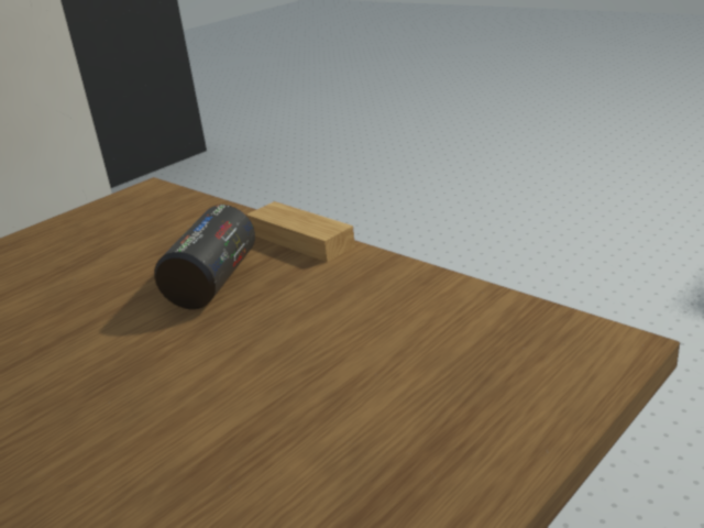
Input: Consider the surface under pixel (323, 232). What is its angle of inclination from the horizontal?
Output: about 0 degrees
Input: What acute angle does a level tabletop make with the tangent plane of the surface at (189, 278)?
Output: about 90 degrees
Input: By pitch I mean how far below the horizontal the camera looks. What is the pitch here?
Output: about 28 degrees
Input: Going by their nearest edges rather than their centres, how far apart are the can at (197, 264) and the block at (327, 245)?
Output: about 3 centimeters
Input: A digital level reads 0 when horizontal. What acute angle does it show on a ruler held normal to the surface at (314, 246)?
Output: about 0 degrees
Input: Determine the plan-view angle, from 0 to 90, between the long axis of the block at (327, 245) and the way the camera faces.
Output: about 44 degrees
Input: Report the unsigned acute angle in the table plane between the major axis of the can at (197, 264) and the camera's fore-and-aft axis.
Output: about 17 degrees
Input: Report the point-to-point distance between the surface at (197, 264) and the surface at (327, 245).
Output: about 15 centimeters
